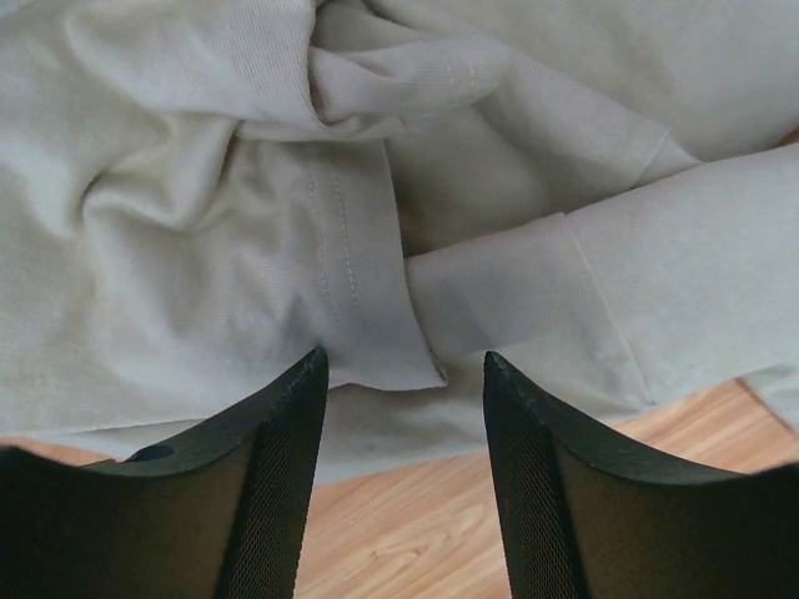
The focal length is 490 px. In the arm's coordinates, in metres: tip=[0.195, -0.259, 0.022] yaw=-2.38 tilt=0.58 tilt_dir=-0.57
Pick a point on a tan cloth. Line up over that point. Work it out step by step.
Tan cloth: pixel (226, 171)
Where the gripper would land: (404, 370)
Offset right in the image ≈ -0.052 m
Offset up in the image ≈ 0.058 m
Image right, in the arm's axes = (cos(yaw), sin(yaw)) = (cos(-2.38), sin(-2.38)) = (-0.724, -0.690)
Image up, in the arm's axes = (-sin(yaw), cos(yaw)) = (0.690, -0.724)
Move = offset right × image right + offset up × image up = -0.052 × (-0.724, -0.690) + 0.058 × (0.690, -0.724) = (0.078, -0.006) m
Goal = tip + move = (0.195, -0.259) + (0.078, -0.006) = (0.273, -0.265) m
Distance to move = √(0.078² + (-0.006)²) = 0.078 m
Lined up before moving (within 0.02 m)? 0.078 ≥ 0.02, so no
